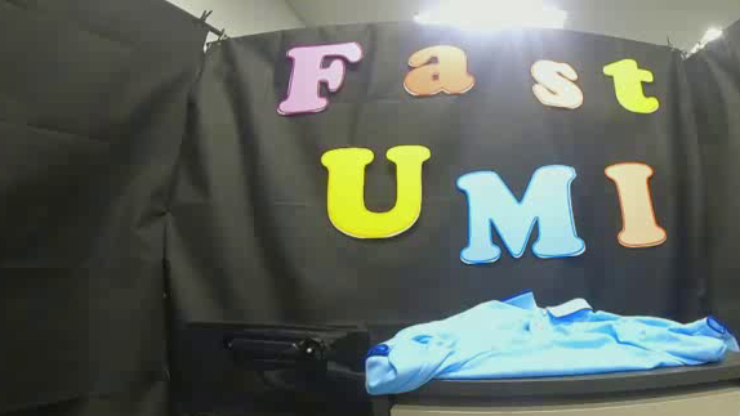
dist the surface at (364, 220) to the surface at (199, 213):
505 millimeters
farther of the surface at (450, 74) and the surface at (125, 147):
the surface at (450, 74)
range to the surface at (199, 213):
1208 millimeters
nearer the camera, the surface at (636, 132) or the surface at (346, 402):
the surface at (346, 402)
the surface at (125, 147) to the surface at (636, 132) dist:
1552 millimeters
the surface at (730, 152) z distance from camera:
916 millimeters
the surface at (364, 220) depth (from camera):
1229 millimeters
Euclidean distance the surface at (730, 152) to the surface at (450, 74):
938 millimeters
